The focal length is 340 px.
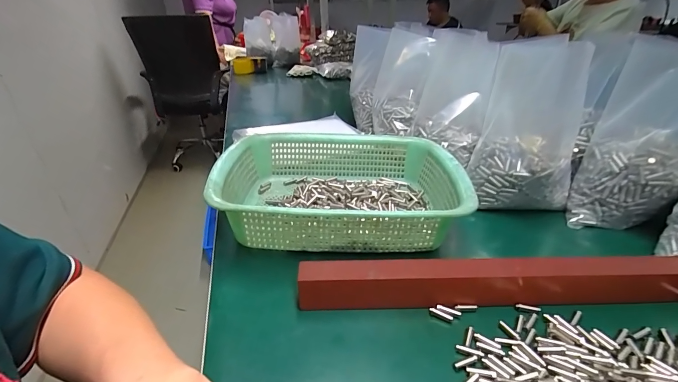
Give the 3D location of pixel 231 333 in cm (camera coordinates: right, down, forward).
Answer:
(-9.4, 12.5, 29.6)

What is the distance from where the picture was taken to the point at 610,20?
41.20 inches

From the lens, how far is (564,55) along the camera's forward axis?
1.273ft

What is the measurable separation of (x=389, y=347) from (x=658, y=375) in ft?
0.654

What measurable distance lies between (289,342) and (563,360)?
21.8cm

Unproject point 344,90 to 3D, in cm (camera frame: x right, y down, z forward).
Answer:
(2.4, -41.0, 137.7)

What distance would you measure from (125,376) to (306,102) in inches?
55.88

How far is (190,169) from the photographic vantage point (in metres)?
2.339

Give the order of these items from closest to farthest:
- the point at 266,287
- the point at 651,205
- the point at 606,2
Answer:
the point at 266,287 → the point at 651,205 → the point at 606,2

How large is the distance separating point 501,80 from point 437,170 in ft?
0.477

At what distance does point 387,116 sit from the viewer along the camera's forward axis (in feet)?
2.116

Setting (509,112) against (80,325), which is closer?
(80,325)

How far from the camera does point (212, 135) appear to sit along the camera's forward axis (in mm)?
2444

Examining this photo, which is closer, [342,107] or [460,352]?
[460,352]

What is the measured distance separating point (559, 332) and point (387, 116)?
455 millimetres

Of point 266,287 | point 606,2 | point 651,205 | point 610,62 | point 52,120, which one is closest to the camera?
point 266,287

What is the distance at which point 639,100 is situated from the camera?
0.401 m

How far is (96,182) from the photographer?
1.832m

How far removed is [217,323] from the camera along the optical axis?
304 millimetres

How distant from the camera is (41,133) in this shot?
1.677 metres

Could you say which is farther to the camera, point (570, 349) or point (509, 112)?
point (509, 112)

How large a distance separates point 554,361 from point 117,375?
0.303 meters

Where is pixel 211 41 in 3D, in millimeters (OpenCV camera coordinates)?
(-778, -906, 2051)
